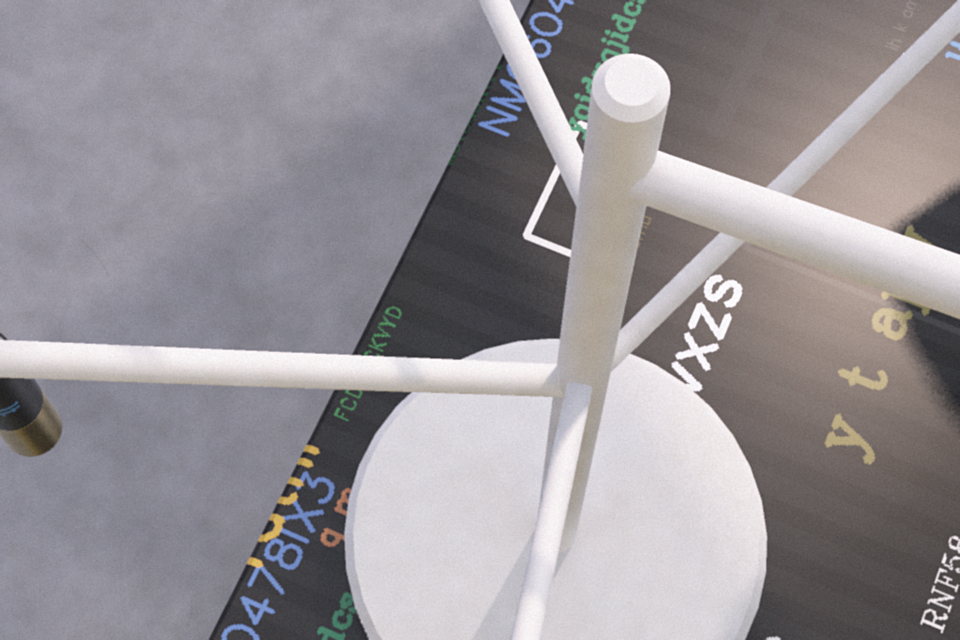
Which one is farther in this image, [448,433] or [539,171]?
[539,171]

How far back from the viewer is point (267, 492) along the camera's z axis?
1.381 metres

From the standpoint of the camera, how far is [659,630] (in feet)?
1.732

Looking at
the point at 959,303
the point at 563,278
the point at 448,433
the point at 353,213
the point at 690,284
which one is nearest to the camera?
the point at 959,303

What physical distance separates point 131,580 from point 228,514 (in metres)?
0.092

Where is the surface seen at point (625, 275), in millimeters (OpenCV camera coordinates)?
(29, -9, 340)

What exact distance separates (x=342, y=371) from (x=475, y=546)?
0.548 feet

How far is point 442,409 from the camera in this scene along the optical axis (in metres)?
0.555

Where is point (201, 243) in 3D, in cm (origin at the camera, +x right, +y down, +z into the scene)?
(-24.0, -6.6, 146.5)

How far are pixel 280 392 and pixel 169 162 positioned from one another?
239mm

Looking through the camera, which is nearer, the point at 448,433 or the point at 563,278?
the point at 448,433

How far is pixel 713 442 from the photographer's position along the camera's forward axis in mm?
551

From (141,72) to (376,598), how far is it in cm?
107.9

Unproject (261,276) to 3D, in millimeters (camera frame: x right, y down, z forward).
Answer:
(-186, -37, 1454)

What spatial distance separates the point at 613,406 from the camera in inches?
21.88

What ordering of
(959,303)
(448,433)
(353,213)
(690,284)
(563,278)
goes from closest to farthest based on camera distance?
(959,303), (690,284), (448,433), (563,278), (353,213)

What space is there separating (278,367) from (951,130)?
325 millimetres

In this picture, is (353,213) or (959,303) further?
(353,213)

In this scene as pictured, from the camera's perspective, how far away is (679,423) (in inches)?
21.79

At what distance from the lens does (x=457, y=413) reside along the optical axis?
1.820 feet

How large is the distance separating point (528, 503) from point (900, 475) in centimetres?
12.5

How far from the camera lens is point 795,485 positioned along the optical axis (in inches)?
22.06

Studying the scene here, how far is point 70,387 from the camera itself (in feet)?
4.642
